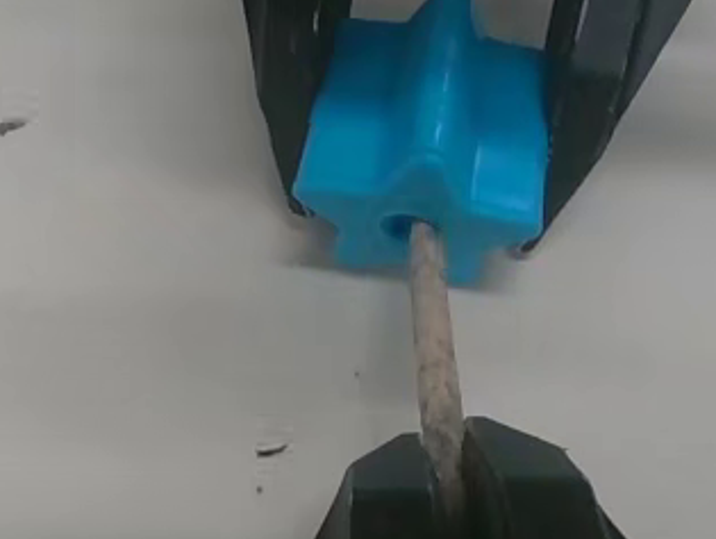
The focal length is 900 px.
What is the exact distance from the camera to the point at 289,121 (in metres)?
0.12

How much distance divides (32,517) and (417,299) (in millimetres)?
58

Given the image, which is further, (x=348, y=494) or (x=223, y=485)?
(x=223, y=485)

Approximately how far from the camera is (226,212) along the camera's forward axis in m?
0.14

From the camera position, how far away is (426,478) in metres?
0.07

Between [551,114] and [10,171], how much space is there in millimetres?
81

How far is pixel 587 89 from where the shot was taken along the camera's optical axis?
0.12 m

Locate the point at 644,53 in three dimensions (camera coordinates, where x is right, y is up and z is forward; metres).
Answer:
(0.037, 0.028, 0.119)

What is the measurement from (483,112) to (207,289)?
0.151ft

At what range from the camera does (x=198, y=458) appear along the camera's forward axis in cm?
12.0

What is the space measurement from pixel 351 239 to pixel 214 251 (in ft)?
0.07

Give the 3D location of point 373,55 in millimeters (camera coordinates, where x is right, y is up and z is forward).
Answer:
(2, 29, 127)

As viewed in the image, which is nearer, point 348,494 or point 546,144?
point 348,494

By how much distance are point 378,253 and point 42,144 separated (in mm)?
56

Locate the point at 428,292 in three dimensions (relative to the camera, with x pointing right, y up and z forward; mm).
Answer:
(9, -3, 115)

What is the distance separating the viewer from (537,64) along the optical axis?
0.421 feet

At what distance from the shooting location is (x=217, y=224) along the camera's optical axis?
0.14 metres

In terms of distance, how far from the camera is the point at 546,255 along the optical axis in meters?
0.14

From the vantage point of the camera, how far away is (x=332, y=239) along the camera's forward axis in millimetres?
137

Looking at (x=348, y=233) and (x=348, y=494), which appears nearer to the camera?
(x=348, y=494)
